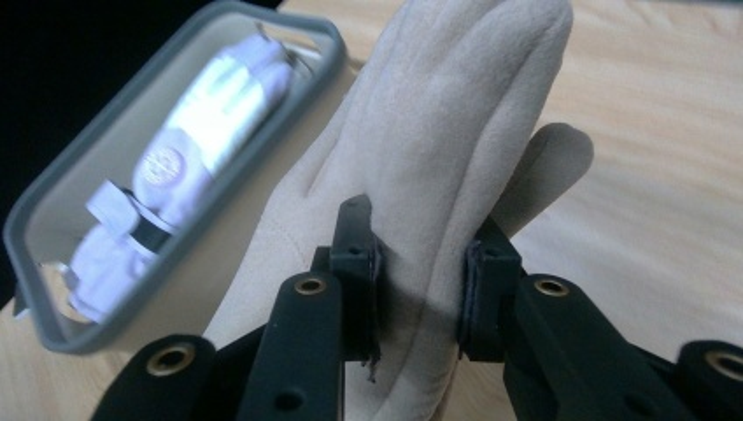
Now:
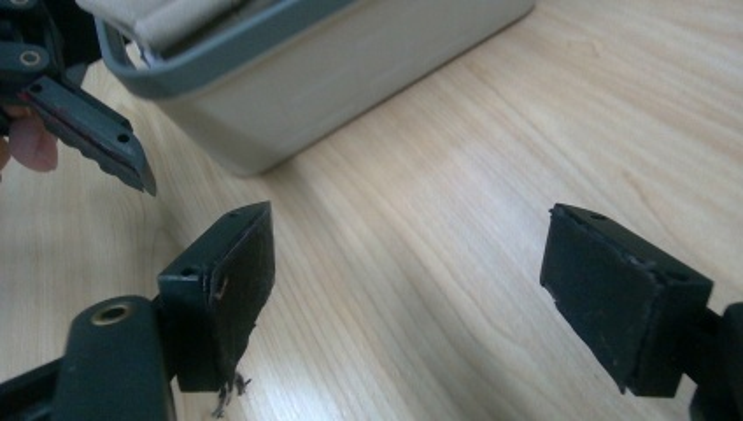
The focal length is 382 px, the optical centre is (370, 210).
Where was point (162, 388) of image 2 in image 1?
on the gripper
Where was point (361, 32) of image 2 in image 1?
[233, 232]
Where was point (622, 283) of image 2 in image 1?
on the gripper
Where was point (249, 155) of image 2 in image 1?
hidden
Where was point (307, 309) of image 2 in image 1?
out of view
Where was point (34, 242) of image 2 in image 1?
out of view
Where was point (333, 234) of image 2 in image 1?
hidden
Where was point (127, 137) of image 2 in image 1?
moved
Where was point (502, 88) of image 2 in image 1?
hidden
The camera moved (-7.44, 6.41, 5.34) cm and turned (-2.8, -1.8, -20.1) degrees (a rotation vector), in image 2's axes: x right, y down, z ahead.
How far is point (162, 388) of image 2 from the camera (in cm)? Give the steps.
Same point in image 1: it moves with the camera, so can't triangulate
Estimated depth: about 4.8 cm
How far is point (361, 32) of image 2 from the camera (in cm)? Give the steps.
Same point in image 1: (233, 232)
Lens distortion: small
Corrected for the turn = (233, 232) rotated by (2.8, 1.8, 20.1) degrees = (250, 168)
Shift in y = 168 - 32 = 136 px
Pixels from centre = 168 - 210 = -42 px
Depth = (focal length * move down - pixels from centre * move ahead) / shift = (382 * 6.41 - (-42) * 5.34) / 136 = (2448.62 - (-224.28)) / 136 = 2672.9 / 136 = 19.7 cm
